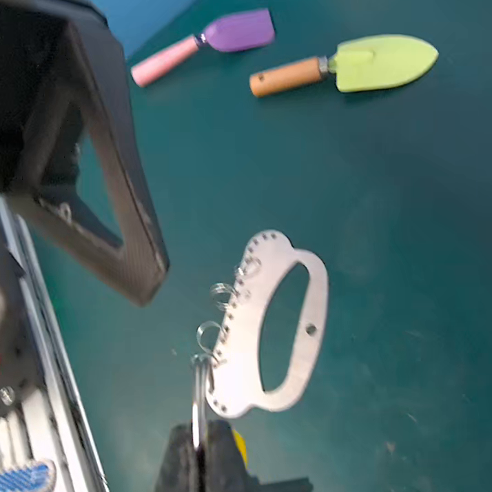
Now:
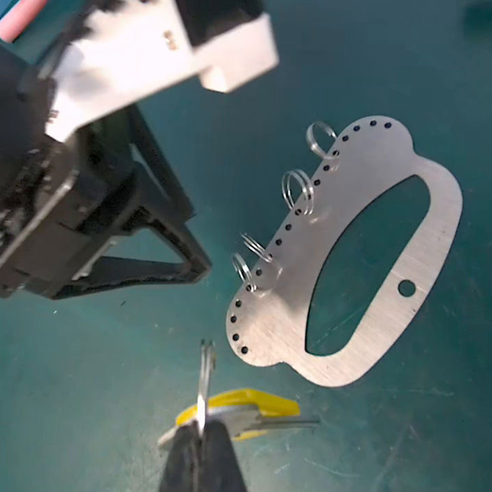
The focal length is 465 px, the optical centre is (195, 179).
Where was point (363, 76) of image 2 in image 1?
[480, 231]
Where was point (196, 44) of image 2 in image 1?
moved
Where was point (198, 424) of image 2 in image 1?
on the gripper
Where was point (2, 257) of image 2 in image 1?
moved
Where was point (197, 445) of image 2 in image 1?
on the gripper
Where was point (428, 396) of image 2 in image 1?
out of view
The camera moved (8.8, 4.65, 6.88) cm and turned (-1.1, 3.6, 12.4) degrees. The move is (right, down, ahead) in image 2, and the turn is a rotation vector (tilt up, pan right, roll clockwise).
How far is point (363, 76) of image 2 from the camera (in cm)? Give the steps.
In image 1: (480, 231)
Lens distortion: small, but non-square pixels can throw off triangulation
Estimated depth ≈ 29.1 cm
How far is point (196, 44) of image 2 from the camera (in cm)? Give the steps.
In image 1: it moved, so can't triangulate
Estimated depth ≈ 16.4 cm
